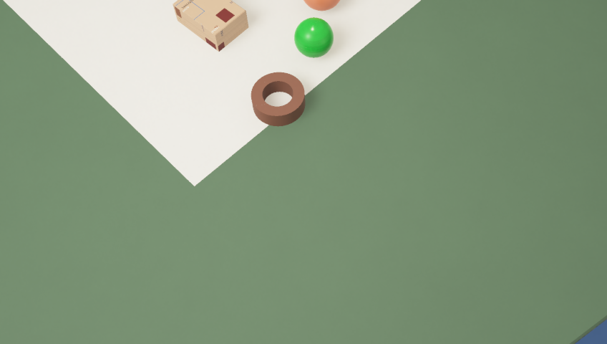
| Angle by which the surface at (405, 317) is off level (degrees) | 0° |
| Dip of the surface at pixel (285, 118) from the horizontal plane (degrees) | 89° |
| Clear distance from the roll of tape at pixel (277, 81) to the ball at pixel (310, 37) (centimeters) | 3.1 cm |
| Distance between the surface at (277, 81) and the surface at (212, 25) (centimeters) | 10.0 cm |
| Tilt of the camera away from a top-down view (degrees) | 29° |
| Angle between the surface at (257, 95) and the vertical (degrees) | 90° |
